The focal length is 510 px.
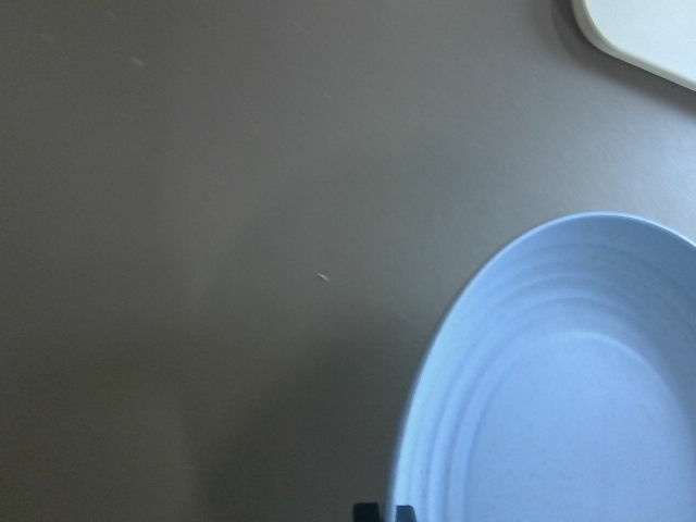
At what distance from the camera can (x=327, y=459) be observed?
0.738ft

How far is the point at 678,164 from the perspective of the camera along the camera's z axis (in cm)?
32.7

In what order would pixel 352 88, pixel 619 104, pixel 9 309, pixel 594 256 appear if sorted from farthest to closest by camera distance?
pixel 619 104, pixel 352 88, pixel 594 256, pixel 9 309

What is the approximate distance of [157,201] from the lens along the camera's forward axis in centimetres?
20.7

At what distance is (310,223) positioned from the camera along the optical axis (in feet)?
0.759

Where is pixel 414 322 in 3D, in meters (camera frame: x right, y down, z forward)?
(0.032, 0.029, 0.247)

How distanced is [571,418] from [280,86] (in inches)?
7.63

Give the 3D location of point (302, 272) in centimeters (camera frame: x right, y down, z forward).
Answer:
(-2.1, 0.4, 22.8)

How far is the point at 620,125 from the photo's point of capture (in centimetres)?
31.0

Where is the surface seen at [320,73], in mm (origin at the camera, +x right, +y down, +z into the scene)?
(-13, -90, 239)

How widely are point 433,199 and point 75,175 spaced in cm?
16.1

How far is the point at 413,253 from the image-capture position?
25.0cm

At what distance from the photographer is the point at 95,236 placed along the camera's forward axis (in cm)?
19.8

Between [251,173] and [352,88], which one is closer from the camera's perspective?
[251,173]

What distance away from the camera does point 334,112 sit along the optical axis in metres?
0.240

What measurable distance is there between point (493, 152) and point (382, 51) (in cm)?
7.9

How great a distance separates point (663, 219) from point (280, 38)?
0.257 metres

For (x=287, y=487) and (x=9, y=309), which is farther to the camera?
(x=287, y=487)

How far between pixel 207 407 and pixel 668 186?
0.306 meters

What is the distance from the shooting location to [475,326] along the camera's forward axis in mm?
196

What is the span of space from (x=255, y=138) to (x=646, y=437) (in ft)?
0.717

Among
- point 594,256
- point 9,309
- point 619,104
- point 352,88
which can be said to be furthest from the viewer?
point 619,104

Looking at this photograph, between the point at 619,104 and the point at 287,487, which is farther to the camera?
the point at 619,104
